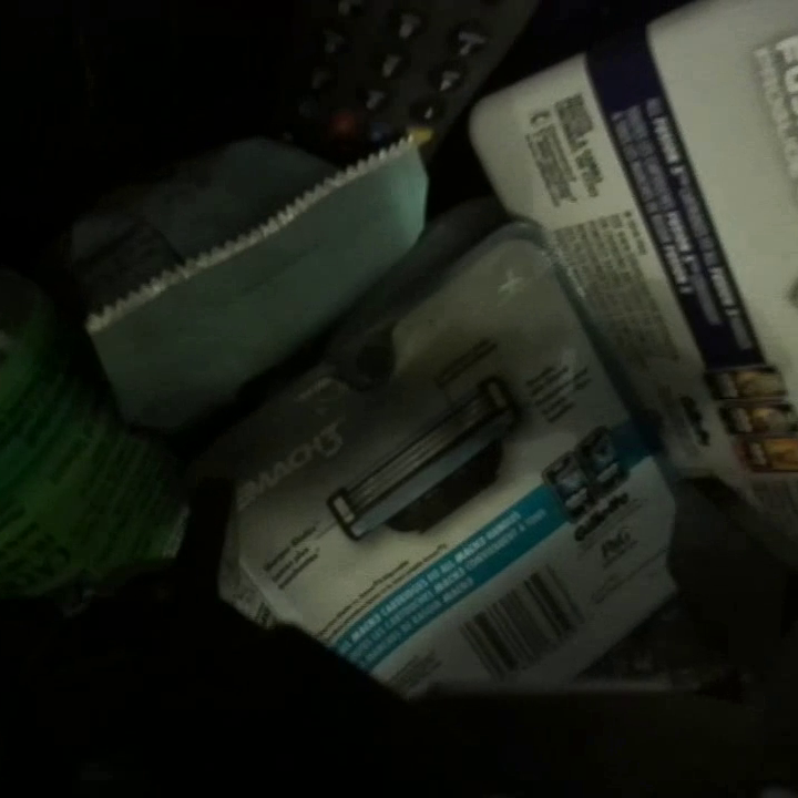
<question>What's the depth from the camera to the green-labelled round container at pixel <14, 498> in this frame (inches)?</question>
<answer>Its depth is about 6.0 inches.</answer>
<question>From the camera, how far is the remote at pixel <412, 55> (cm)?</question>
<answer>17.0 centimetres, roughly.</answer>
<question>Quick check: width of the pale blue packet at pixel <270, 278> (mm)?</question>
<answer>Roughly 51 millimetres.</answer>
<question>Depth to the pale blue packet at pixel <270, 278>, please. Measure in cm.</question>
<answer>That's 17.0 centimetres.</answer>
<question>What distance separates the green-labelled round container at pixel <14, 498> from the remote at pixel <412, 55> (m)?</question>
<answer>About 0.120 metres.</answer>
